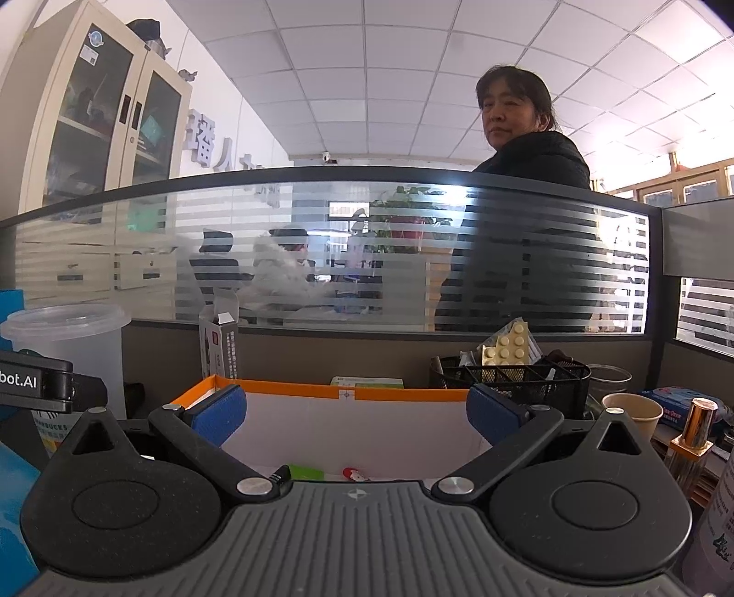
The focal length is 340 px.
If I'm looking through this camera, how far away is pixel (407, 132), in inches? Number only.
147.6
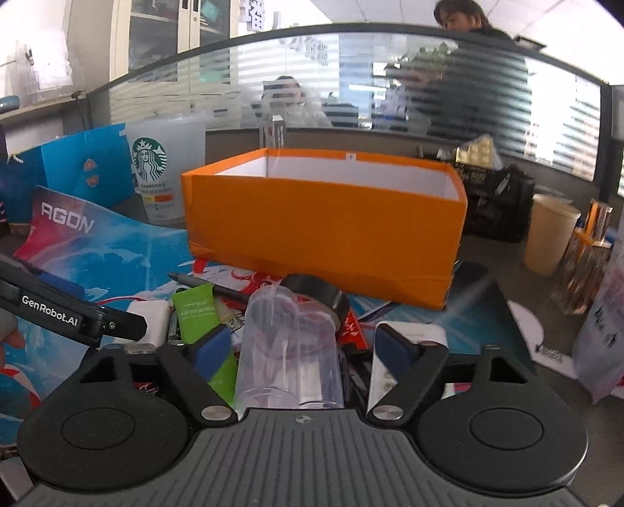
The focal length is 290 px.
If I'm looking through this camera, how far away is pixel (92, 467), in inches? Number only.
1.3
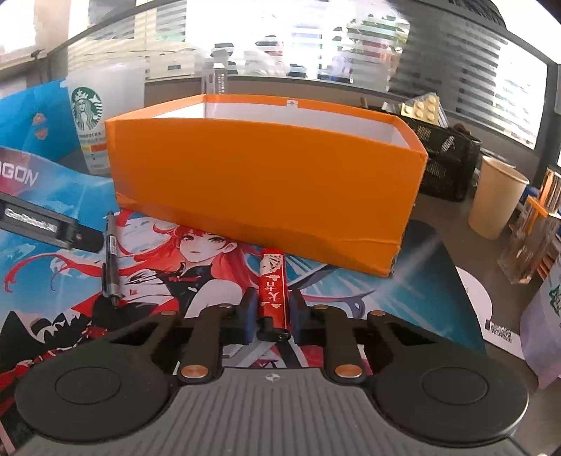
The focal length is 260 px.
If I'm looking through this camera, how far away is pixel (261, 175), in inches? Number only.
7.0
